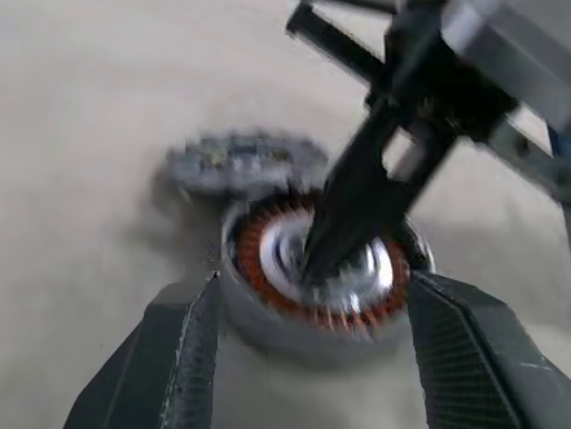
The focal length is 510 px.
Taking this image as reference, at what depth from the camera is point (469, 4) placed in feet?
0.368

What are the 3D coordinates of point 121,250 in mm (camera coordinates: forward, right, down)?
(239, -78, 17)

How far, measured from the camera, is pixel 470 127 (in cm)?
16.9

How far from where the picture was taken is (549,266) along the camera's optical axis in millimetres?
276

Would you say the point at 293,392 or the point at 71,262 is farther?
the point at 71,262

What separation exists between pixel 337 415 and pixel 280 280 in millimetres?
56

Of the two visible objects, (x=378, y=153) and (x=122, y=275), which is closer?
(x=378, y=153)

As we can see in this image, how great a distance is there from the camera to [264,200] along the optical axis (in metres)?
0.242

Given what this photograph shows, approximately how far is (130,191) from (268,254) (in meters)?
0.099

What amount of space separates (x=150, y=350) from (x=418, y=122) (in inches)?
5.32

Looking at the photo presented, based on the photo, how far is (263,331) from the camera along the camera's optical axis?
198 mm

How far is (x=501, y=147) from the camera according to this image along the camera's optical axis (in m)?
0.173

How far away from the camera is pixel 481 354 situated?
7.0 cm

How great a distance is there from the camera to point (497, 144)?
173 mm

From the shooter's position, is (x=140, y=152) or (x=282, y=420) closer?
(x=282, y=420)

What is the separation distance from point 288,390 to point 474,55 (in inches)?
5.32

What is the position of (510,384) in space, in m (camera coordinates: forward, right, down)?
(0.064, 0.028, 0.021)

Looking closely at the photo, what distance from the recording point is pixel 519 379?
0.065 meters

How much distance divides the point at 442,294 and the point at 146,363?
0.169 feet

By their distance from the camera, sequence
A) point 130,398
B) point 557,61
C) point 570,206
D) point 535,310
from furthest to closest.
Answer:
point 535,310 > point 570,206 > point 557,61 > point 130,398

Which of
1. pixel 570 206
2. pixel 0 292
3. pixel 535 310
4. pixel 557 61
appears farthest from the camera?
pixel 535 310

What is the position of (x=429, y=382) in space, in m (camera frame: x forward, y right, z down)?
(0.095, 0.027, 0.032)
